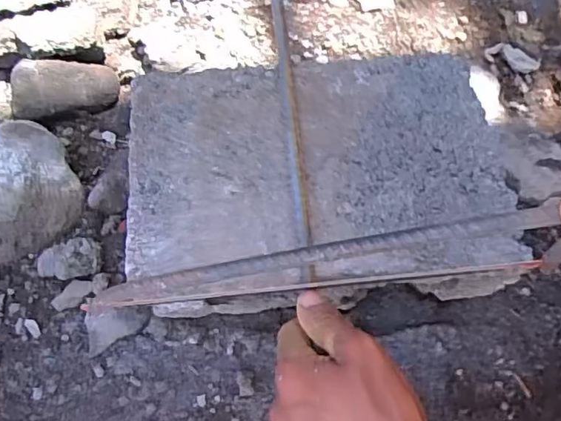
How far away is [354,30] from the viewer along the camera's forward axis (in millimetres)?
621

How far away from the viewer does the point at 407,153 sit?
41.4cm

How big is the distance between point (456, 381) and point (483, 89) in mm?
310

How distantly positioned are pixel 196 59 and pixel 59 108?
146 millimetres

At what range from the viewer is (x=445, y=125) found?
420 mm

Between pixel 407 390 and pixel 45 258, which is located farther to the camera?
pixel 45 258

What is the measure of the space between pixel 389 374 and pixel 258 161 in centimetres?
18.2

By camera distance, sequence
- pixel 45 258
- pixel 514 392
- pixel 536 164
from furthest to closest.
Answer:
pixel 536 164 > pixel 45 258 > pixel 514 392

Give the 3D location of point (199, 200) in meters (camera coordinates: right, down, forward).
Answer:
(-0.058, -0.007, 0.405)

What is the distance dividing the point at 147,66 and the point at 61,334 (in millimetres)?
286

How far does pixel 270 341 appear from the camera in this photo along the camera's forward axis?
0.48m

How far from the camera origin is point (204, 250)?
1.285 ft

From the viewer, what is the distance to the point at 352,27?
0.62 m

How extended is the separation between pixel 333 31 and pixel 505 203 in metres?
0.31

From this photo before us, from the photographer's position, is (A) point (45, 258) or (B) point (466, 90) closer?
(B) point (466, 90)

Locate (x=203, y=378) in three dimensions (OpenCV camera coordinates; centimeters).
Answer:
(-6.5, 14.2, 47.6)

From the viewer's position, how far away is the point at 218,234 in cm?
39.5

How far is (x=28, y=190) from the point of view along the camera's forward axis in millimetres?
503

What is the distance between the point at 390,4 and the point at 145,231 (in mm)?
396

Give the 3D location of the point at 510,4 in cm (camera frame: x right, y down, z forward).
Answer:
(25.7, -23.0, 63.7)

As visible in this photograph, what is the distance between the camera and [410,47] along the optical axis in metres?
0.61

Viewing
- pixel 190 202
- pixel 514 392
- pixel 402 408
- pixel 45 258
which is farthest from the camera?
pixel 45 258

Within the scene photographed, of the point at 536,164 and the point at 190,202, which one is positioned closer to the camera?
the point at 190,202
